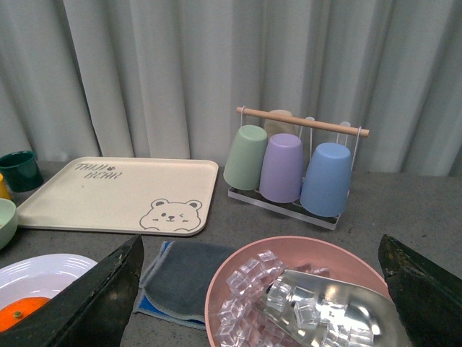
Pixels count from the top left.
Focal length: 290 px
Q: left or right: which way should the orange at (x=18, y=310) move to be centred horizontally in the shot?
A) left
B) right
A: B
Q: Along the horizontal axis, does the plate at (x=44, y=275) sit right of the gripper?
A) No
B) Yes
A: A
